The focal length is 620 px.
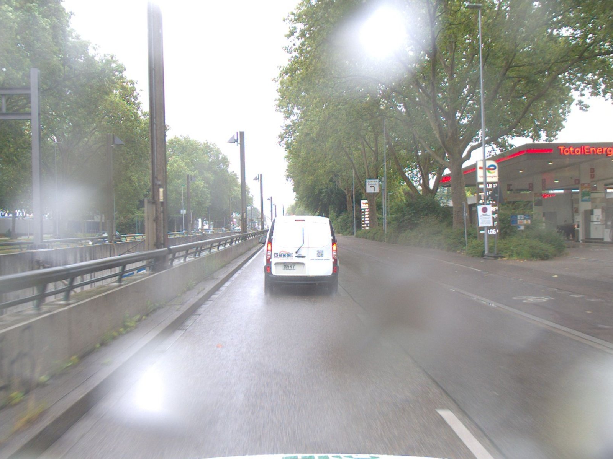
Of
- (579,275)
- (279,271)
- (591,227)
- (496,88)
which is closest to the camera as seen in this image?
(279,271)

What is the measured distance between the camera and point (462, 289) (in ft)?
51.5

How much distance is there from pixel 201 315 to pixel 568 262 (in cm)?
1632

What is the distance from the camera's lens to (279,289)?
46.1 feet

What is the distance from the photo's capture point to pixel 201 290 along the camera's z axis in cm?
1343

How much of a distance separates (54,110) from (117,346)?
5064cm

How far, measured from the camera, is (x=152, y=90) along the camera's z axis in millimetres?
11843

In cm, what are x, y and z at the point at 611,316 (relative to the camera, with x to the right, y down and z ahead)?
(522, 142, 1066)

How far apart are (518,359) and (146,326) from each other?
5.10 m

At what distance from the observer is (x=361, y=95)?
1798 inches

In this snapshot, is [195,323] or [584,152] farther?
[584,152]

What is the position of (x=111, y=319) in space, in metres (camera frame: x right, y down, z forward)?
(-2.43, 1.07, 7.67)

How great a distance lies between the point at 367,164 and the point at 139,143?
2549 cm

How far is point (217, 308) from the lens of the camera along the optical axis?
1205cm

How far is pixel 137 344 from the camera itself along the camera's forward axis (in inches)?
299

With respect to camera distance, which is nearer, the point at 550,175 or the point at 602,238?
the point at 602,238

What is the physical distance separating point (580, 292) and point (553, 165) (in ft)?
101

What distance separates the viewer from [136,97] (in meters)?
67.6

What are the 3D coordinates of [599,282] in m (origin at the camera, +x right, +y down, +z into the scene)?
(7.29, 1.26, 15.51)

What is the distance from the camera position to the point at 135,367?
669 centimetres

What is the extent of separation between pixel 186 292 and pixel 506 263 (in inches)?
541

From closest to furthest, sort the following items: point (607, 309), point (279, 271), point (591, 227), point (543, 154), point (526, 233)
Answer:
1. point (607, 309)
2. point (279, 271)
3. point (526, 233)
4. point (543, 154)
5. point (591, 227)

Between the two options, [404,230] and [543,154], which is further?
[404,230]
